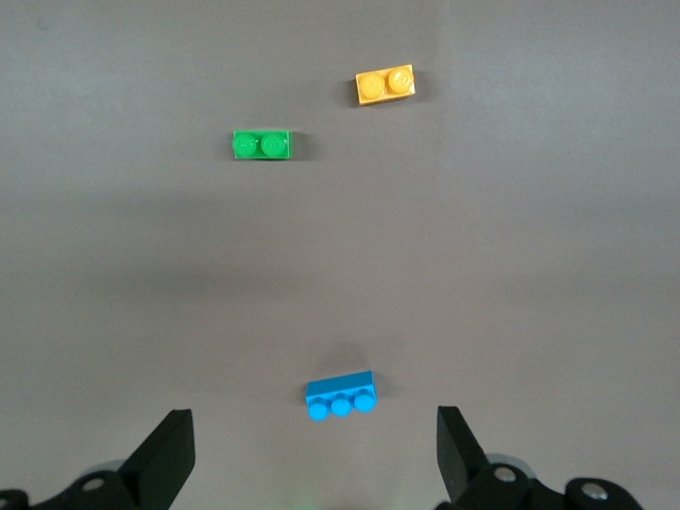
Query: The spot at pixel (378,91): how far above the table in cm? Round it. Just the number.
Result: 4
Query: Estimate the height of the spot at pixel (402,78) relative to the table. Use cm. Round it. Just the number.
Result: 4
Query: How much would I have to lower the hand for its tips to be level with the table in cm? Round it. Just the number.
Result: 39
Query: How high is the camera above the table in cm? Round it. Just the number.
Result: 53
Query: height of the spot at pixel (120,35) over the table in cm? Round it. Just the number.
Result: 0
